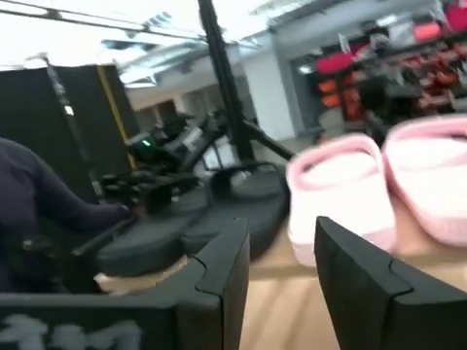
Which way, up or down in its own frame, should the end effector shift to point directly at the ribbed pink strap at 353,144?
down
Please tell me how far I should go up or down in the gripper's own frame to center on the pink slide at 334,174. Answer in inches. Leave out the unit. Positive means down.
+2.2
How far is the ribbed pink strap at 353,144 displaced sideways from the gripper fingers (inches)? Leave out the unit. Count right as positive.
+3.8
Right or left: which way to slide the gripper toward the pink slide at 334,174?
right
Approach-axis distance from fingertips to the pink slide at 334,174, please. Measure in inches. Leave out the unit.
8.2
